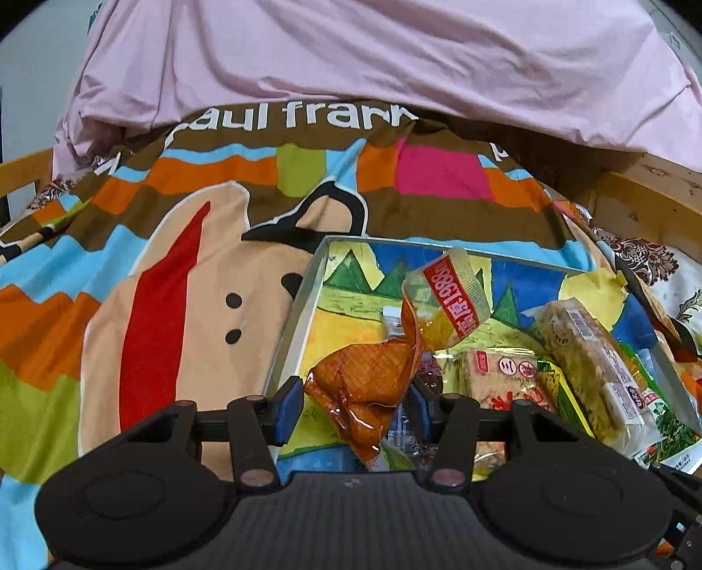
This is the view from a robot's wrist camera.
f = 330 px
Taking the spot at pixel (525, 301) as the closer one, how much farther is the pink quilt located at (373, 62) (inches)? 4.9
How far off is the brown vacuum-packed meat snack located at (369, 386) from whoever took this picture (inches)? 5.4
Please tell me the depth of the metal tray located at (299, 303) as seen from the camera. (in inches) 9.8
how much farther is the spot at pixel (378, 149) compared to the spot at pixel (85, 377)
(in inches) 8.6
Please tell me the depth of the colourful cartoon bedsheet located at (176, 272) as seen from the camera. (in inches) 9.5
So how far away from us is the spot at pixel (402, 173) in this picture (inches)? 14.7
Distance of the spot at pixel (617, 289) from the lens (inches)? 11.0
